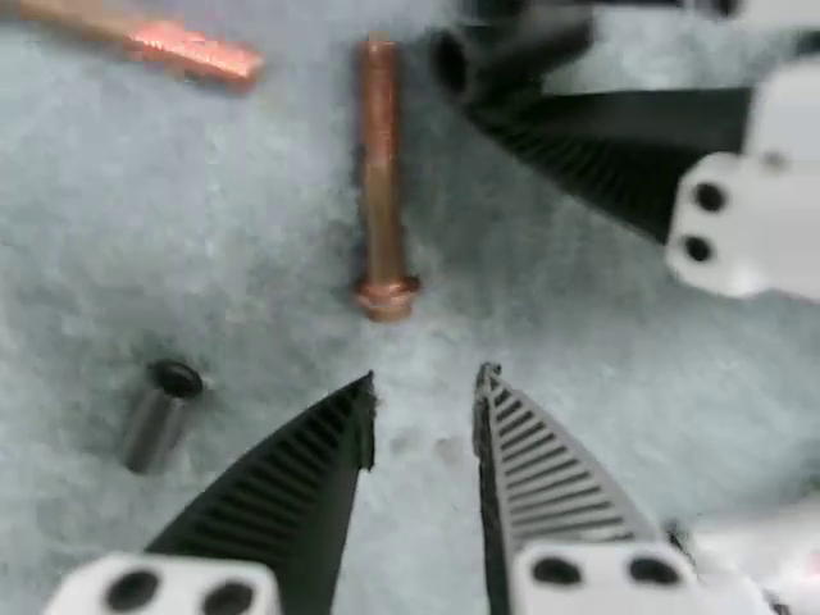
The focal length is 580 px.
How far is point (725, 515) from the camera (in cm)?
23.8
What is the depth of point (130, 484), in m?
0.214
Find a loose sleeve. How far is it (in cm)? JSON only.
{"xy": [160, 410], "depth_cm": 18.6}
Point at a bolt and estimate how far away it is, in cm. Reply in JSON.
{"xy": [378, 168], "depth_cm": 15.7}
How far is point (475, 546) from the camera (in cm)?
24.1
